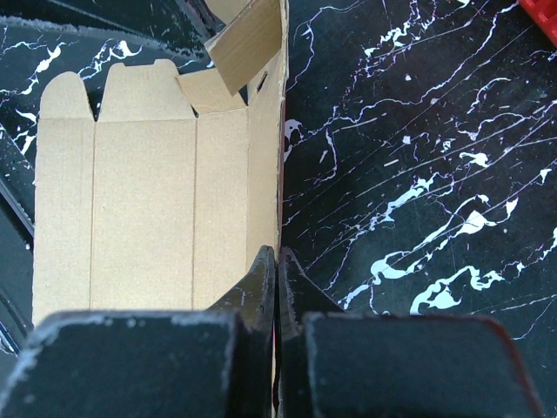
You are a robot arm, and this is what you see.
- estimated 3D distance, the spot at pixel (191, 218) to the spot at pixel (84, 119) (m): 0.127
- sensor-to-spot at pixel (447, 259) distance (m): 0.256
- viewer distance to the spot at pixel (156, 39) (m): 0.127
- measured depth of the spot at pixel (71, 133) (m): 0.285
